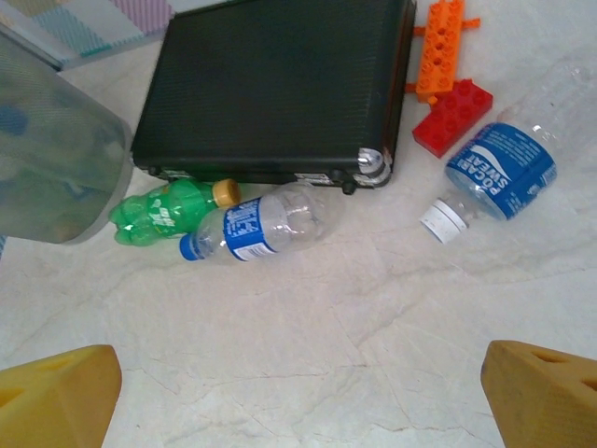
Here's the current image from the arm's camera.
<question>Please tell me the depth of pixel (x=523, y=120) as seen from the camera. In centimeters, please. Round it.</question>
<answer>25</answer>
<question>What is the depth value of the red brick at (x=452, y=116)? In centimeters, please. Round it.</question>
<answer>32</answer>
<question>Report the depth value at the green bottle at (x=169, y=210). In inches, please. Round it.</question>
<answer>15</answer>
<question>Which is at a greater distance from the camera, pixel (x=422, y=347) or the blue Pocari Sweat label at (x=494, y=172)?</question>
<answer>pixel (x=422, y=347)</answer>
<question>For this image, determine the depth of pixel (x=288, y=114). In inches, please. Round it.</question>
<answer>13</answer>
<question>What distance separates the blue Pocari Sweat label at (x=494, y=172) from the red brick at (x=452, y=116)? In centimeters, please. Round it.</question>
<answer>9</answer>
